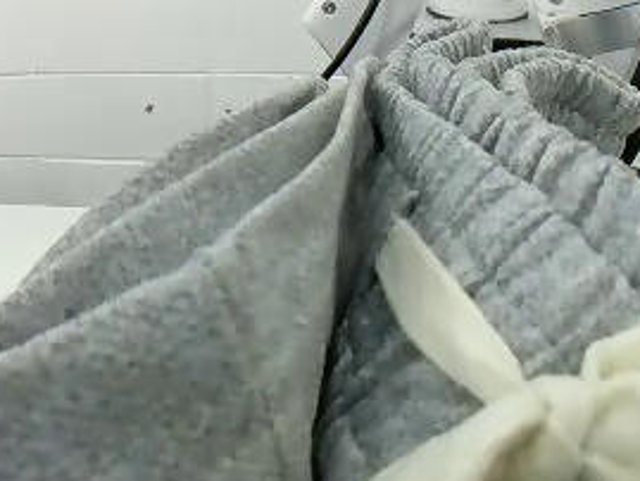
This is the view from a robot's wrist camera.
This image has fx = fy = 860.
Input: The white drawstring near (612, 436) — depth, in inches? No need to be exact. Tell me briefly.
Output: The estimated depth of the white drawstring near (612, 436) from the camera is 3 in.
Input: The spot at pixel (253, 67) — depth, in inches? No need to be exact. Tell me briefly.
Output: The estimated depth of the spot at pixel (253, 67) from the camera is 65 in.
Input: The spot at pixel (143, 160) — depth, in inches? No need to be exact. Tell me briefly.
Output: The estimated depth of the spot at pixel (143, 160) from the camera is 69 in.
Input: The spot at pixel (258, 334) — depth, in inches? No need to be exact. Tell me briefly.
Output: The estimated depth of the spot at pixel (258, 334) from the camera is 4 in.
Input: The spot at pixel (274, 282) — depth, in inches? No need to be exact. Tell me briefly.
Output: The estimated depth of the spot at pixel (274, 282) from the camera is 4 in.
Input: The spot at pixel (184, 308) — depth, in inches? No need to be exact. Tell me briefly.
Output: The estimated depth of the spot at pixel (184, 308) from the camera is 4 in.
